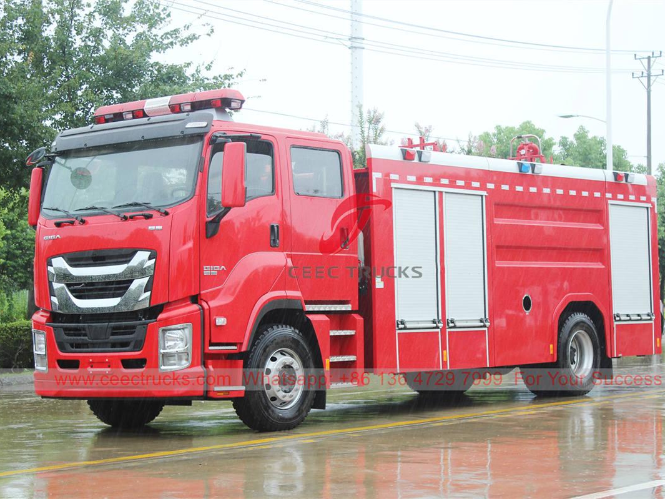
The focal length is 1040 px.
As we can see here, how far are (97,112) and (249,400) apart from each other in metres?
3.70

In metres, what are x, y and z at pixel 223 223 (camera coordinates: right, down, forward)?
(-1.10, -0.26, 10.42)

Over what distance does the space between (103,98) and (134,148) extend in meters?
10.2

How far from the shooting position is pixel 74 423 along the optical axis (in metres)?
12.6

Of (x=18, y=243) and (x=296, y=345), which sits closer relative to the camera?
(x=296, y=345)

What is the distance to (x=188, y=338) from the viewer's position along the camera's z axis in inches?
400

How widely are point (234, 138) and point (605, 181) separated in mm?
6900

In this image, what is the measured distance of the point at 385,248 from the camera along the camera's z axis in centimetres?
1211

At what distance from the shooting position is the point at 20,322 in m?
20.5

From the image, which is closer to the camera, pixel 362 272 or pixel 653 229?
pixel 362 272

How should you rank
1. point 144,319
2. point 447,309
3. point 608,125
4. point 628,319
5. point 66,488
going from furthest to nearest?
point 608,125 → point 628,319 → point 447,309 → point 144,319 → point 66,488

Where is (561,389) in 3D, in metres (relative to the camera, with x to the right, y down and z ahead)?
(3.22, 1.97, 14.55)

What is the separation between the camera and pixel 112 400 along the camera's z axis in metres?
11.9

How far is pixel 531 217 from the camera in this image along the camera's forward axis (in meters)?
14.1

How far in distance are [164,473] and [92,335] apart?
2552 millimetres

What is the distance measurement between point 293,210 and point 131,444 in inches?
116

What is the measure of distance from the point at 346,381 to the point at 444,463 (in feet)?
9.81

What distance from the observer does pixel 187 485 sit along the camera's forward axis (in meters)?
7.76

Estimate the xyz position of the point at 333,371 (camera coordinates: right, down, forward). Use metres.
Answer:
(0.01, 1.36, 11.54)

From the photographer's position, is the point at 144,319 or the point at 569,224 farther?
the point at 569,224

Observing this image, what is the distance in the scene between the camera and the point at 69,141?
11262mm

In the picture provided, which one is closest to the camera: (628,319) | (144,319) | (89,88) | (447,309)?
(144,319)

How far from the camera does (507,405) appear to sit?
13772 mm
